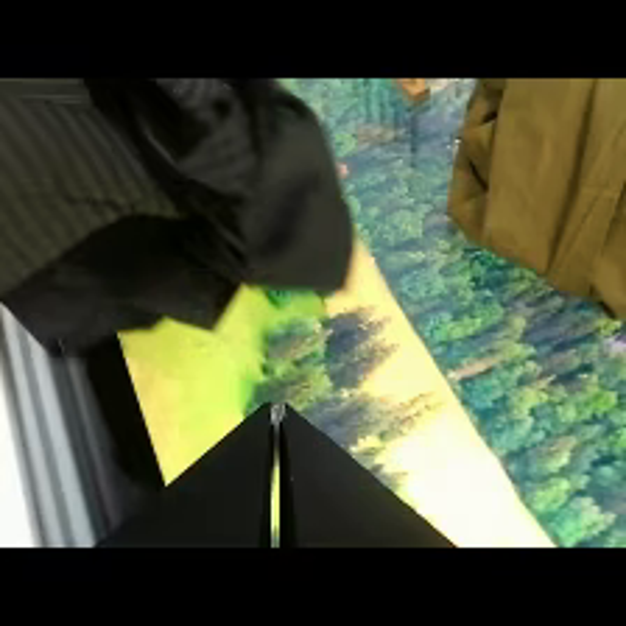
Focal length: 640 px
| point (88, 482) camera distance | 506 mm |
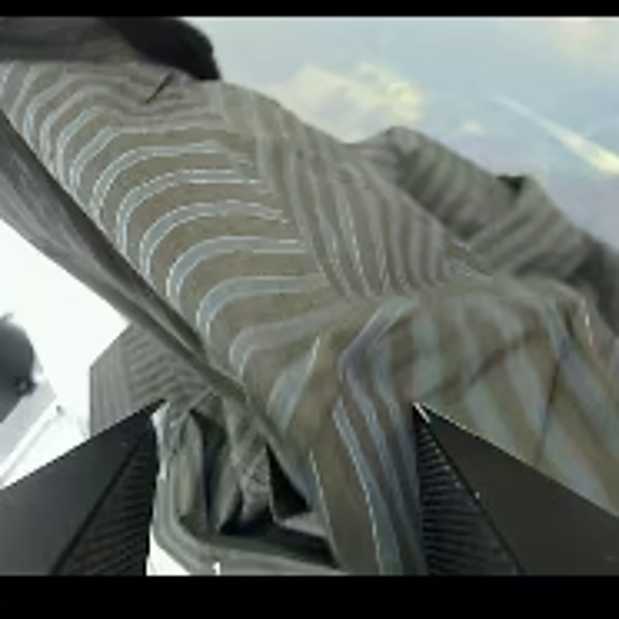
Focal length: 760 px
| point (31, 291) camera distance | 786 mm |
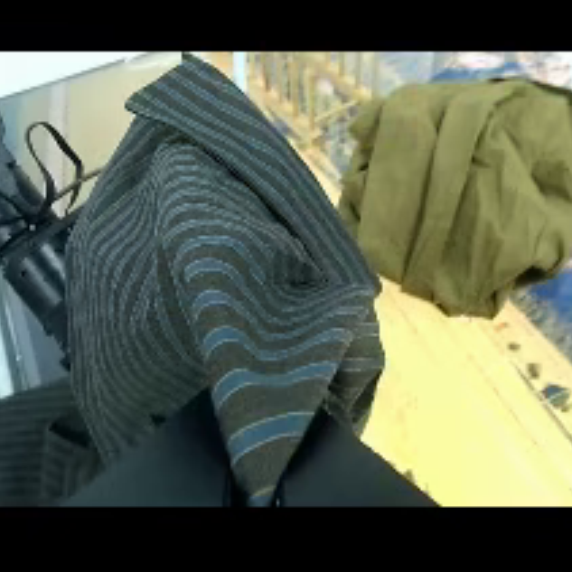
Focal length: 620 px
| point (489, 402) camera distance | 581 mm |
